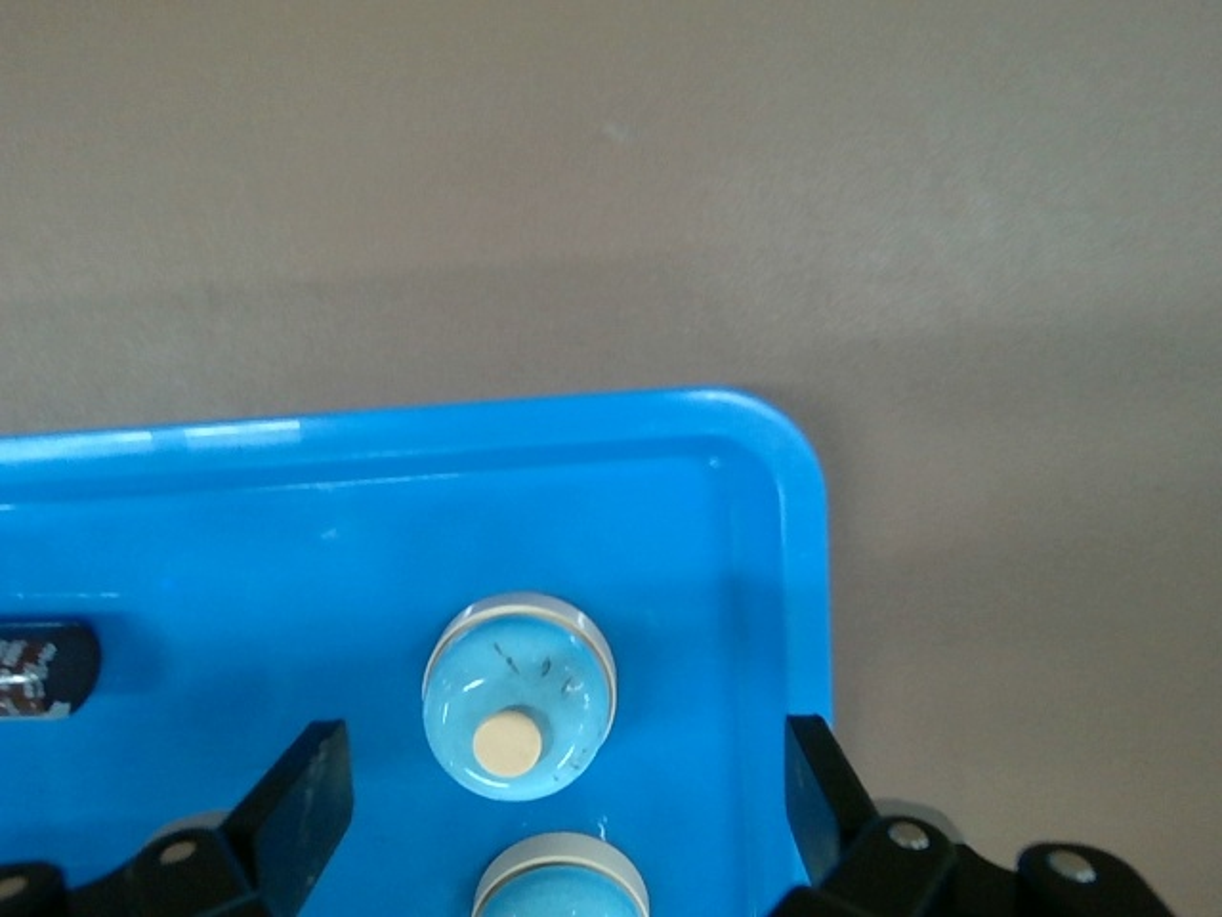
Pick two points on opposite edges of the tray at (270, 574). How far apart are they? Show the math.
Physical span ≈ 24.2 cm
Edge pixels: (104, 653), (829, 653)
Apparent span = 829 − 104 = 725 px
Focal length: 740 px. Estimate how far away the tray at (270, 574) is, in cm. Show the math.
Depth = focal length × physical span ÷ apparent span = 740 × 24.2 ÷ 725 = 24.7 cm
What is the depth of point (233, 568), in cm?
24.7
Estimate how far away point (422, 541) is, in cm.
24.8
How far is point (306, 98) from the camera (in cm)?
23.1
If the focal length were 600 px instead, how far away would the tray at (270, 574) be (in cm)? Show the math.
Depth = focal length × physical span ÷ apparent span = 600 × 24.2 ÷ 725 = 20.0 cm
